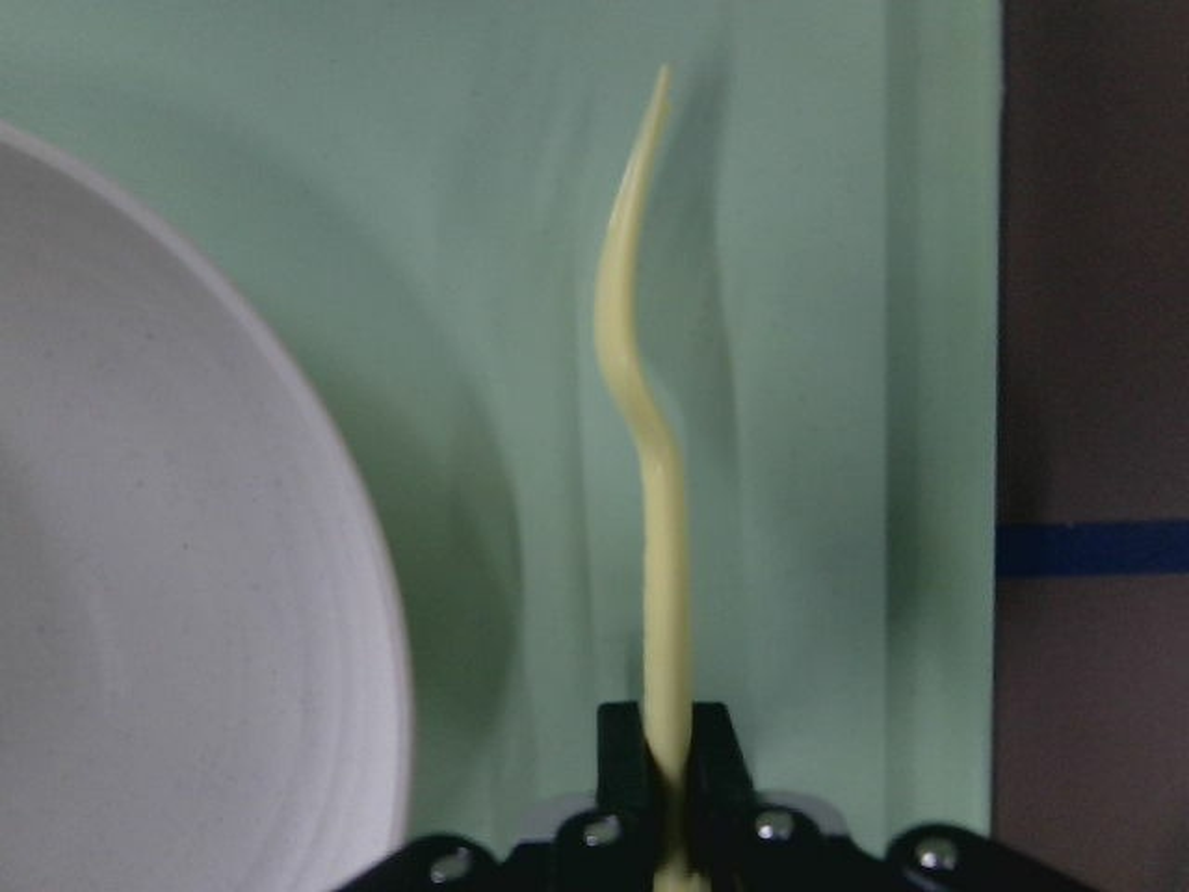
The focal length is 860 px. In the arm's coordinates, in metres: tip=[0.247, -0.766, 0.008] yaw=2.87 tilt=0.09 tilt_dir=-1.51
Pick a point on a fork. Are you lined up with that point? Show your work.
Fork: at (627, 367)
Going straight down, the gripper lands at: (662, 758)
Error right in the picture ~ -0.005 m
Error up in the picture ~ 0.072 m
Picture right, in the arm's axes = (cos(yaw), sin(yaw)) = (cos(2.87), sin(2.87)) = (-0.963, 0.268)
Picture up, in the arm's axes = (-sin(yaw), cos(yaw)) = (-0.268, -0.963)
Move = error right * picture right + error up * picture up = -0.005 * (-0.963, 0.268) + 0.072 * (-0.268, -0.963) = (-0.014, -0.071) m
Goal = tip + move = (0.247, -0.766) + (-0.014, -0.071) = (0.233, -0.837) m
Length of the move = sqrt((-0.014)**2 + (-0.071)**2) = 0.072 m
Lined up (within 0.02 m)? 0.072 >= 0.02, so no
